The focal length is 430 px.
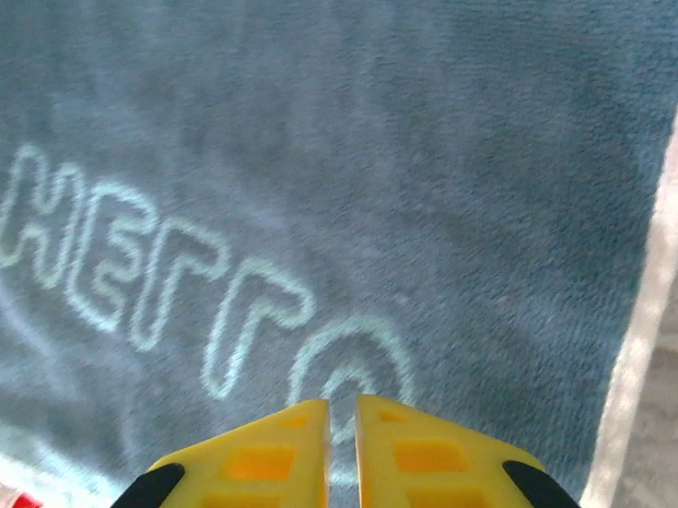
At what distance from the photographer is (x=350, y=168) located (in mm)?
121

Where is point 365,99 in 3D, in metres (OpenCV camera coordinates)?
(0.007, -0.043, 0.118)

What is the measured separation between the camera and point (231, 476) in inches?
2.70

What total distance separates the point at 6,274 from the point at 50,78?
8.2 cm

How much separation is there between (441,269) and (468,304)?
0.038 ft

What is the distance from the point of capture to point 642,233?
0.097m

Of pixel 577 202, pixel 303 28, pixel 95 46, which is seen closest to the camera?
pixel 577 202

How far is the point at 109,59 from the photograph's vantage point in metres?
0.149

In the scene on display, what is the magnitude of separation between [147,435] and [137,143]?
10.4cm

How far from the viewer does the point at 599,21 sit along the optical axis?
0.322 feet

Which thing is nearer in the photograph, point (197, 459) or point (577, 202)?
point (197, 459)

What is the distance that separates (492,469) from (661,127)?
0.085 meters

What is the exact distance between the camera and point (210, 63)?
135 millimetres

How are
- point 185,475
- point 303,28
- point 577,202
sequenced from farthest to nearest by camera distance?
1. point 303,28
2. point 577,202
3. point 185,475

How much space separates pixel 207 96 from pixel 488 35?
0.278 feet

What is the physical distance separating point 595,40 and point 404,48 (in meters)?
0.045

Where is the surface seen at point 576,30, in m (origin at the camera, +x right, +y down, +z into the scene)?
(0.056, -0.053, 0.100)

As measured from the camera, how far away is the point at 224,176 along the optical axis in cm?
13.5

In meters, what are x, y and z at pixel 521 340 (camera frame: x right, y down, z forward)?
(0.046, 0.022, 0.108)

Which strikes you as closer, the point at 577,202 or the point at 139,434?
the point at 577,202

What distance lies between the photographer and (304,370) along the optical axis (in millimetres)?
129

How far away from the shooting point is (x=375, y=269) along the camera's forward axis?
12.0 cm

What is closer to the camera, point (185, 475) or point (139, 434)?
point (185, 475)
